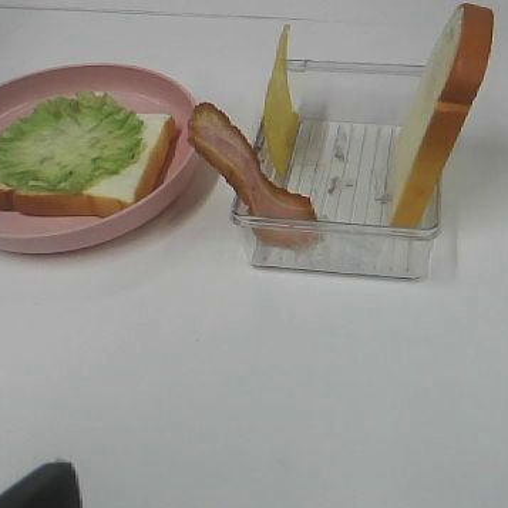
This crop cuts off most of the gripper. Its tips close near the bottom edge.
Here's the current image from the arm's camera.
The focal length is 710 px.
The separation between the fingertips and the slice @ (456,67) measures 34 cm.
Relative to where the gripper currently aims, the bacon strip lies 6 cm left and 2 cm up.
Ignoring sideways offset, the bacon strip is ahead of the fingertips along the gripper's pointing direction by 35 cm.
